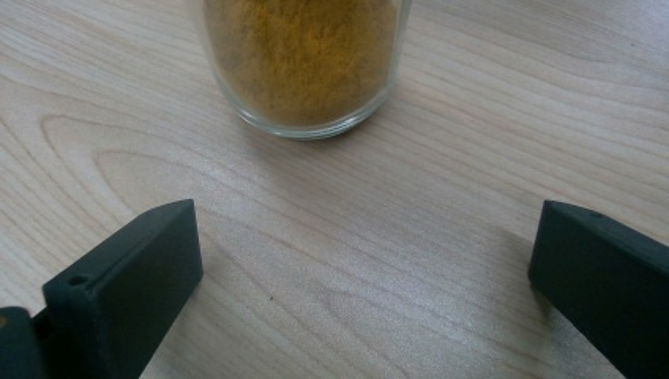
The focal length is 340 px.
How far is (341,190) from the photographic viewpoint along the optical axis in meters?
0.079

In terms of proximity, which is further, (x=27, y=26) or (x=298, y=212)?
(x=27, y=26)

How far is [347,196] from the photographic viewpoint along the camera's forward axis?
3.07 inches

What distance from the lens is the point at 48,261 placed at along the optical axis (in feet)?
0.230

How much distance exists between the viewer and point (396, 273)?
70 mm

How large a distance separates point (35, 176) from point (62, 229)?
1.7 centimetres

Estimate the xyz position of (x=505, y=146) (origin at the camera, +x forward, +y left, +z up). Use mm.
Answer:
(85, -43, 11)

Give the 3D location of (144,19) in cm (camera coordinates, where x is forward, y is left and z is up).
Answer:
(10.6, 5.9, 5.3)

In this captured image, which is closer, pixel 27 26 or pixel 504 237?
pixel 504 237

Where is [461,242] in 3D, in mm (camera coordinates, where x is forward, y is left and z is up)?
(73, -27, -11)

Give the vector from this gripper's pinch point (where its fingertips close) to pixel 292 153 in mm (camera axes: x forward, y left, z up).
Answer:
(-29, 19, 17)

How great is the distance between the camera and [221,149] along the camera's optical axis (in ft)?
0.274

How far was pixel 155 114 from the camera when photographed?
8.8cm

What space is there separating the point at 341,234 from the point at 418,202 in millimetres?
19

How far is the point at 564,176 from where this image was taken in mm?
81

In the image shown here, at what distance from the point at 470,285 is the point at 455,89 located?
5.3 cm

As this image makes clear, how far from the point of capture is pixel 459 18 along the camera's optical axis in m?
0.107

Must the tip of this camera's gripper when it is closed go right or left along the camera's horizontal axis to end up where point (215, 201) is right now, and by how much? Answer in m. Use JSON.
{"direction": "left", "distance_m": 0.036}

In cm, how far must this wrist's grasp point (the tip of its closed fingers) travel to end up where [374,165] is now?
3.4

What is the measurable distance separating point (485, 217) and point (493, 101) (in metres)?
0.034

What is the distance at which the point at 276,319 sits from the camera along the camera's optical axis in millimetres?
66

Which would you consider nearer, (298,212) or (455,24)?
(298,212)

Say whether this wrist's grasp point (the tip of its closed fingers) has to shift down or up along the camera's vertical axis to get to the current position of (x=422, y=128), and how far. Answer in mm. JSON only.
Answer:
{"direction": "up", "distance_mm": 24}

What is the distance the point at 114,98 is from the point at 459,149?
91mm

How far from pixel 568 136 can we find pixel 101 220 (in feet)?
0.370
